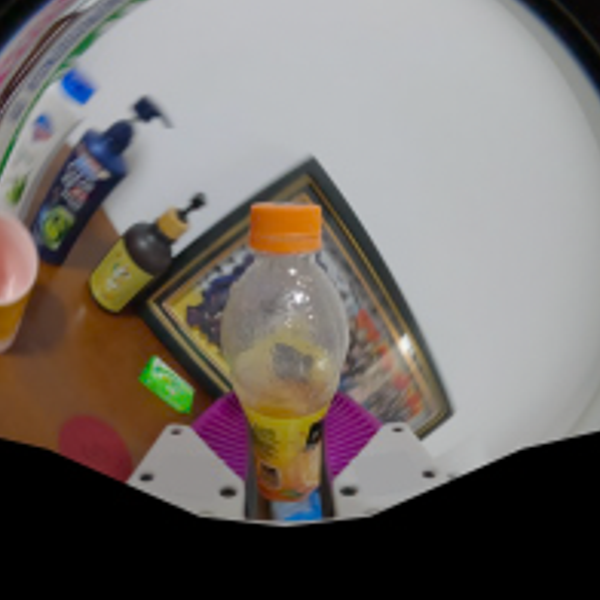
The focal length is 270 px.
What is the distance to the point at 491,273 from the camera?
47.9 centimetres

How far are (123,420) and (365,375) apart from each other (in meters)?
0.395

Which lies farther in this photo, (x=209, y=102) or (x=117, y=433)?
(x=209, y=102)

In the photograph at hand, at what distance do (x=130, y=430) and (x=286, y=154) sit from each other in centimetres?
46.6

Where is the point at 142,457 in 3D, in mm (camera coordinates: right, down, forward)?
(-178, 187, 227)

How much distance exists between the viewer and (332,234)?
393 mm

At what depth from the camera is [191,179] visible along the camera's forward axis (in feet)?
1.332

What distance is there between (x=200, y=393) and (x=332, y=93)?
0.566 metres

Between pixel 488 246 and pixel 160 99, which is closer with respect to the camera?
pixel 160 99

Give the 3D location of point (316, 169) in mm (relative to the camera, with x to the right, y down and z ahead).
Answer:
(25, -183, 346)

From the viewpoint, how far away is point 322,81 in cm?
35.4

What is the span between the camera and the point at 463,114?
367mm

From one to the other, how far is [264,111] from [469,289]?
532 millimetres

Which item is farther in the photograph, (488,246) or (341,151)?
(488,246)

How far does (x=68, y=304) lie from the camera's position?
0.807 feet

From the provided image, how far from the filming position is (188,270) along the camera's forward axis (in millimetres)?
365

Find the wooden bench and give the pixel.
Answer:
(19, 402)

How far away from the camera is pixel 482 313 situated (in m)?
0.508
